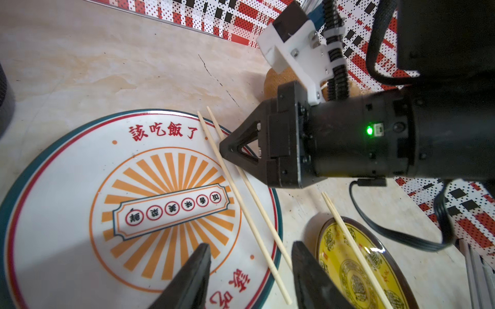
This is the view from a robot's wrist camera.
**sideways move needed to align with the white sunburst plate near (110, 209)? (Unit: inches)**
Left 4.3 in.

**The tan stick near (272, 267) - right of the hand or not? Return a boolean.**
True

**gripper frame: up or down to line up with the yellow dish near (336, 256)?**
Down.

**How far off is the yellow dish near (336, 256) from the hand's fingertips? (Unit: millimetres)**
Roughly 172 mm.

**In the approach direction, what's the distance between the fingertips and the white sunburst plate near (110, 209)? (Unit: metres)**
Roughly 0.040 m.

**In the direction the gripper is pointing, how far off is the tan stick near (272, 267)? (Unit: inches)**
Roughly 1.0 in.

